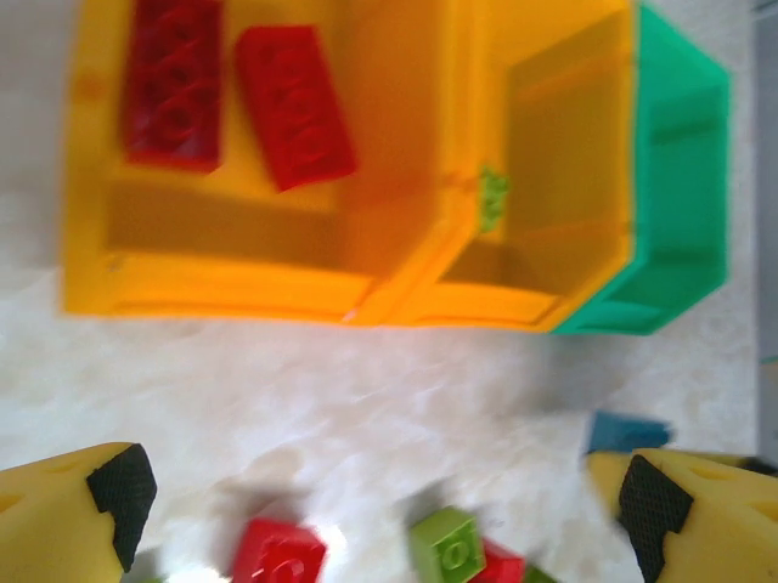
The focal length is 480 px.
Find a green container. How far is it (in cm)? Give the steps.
Position in the image: (676, 267)
Edge pixels: (633, 333), (705, 55)
Size in the image = √((705 - 633)² + (333 - 55)²) = 287 px
True size ≈ 18.1 cm
Distance from the camera = focal length × true size / size in the image = 480 × 18.1 / 287 = 30.3 cm
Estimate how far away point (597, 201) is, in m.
0.251
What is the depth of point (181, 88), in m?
0.173
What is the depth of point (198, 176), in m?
0.198
